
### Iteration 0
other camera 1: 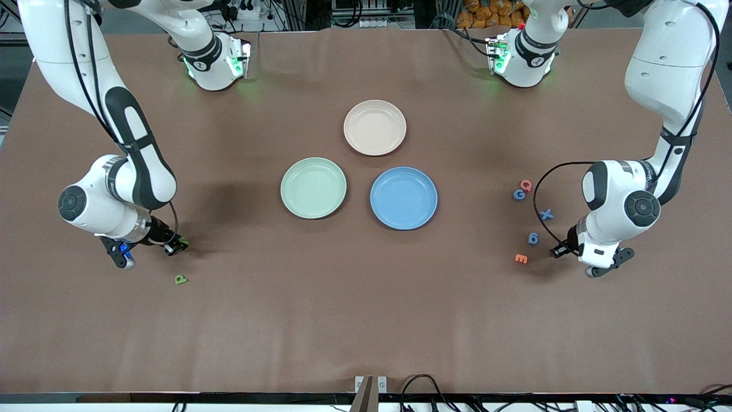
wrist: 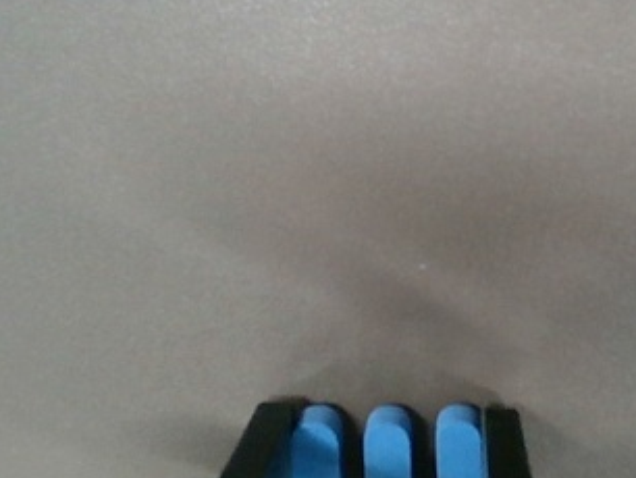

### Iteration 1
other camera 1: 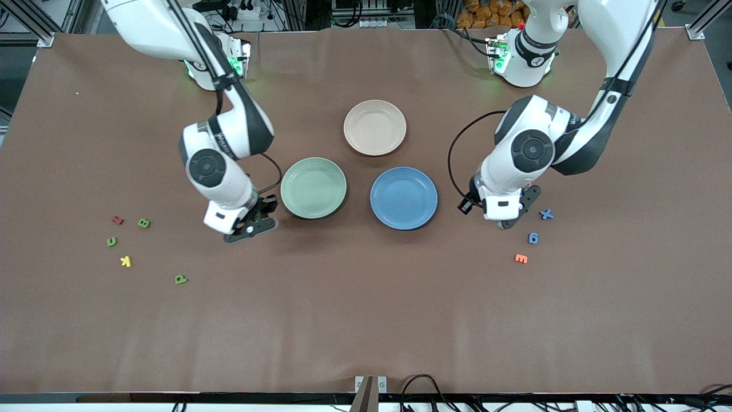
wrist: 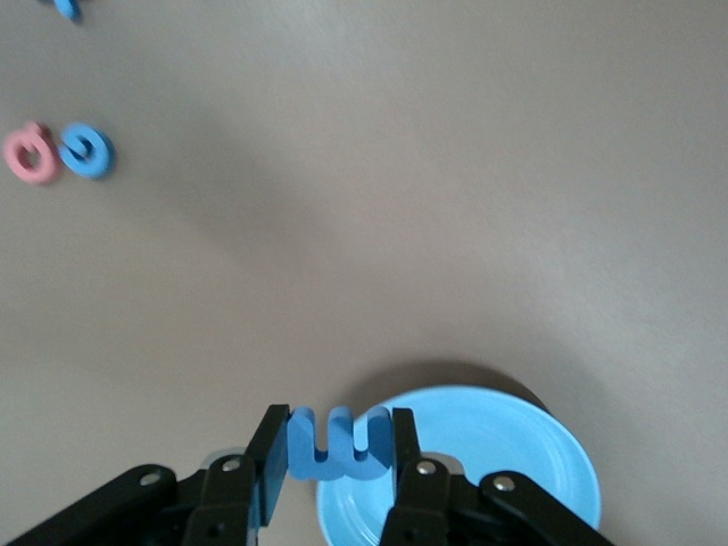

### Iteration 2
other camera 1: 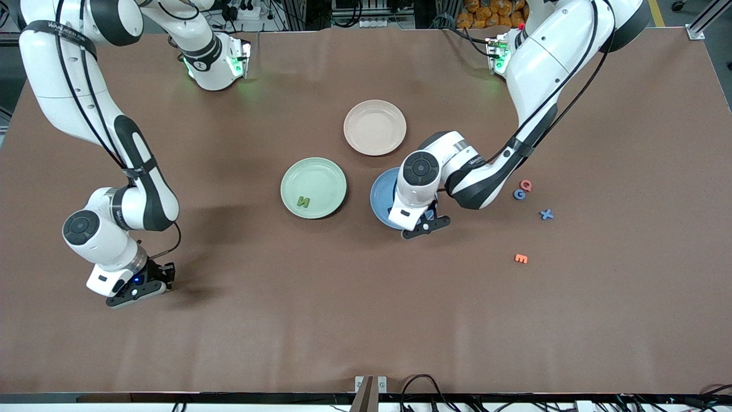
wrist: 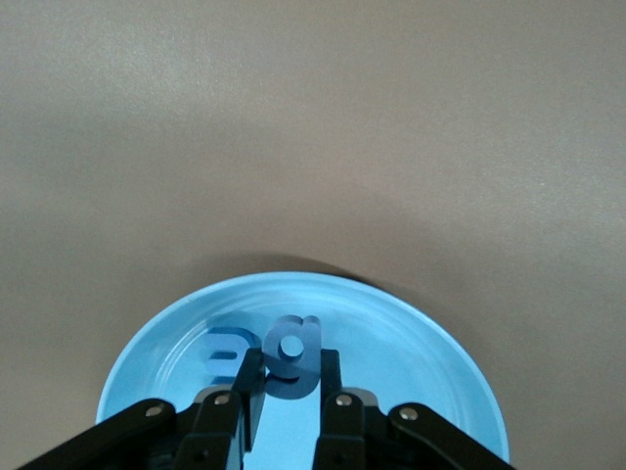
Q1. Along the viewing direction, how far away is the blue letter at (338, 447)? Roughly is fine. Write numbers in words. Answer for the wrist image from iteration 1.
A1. fifteen centimetres

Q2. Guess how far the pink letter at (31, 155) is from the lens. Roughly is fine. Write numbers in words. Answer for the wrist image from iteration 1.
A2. twenty-nine centimetres

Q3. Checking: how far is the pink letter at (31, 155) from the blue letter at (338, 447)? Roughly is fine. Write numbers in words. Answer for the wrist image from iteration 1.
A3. twenty-nine centimetres

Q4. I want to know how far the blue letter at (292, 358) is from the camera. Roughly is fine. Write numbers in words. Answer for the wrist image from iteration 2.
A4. fifteen centimetres

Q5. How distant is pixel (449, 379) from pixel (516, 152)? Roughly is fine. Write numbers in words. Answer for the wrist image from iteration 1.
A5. sixteen centimetres

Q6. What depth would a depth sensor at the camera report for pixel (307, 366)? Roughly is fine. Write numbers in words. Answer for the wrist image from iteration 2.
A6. fifteen centimetres

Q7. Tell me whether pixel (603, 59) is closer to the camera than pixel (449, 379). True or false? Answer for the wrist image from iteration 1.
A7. true

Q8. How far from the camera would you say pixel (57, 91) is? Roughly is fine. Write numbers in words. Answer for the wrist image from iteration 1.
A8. twenty-eight centimetres

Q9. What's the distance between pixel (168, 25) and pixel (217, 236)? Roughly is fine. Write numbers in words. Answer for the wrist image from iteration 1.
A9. thirteen centimetres

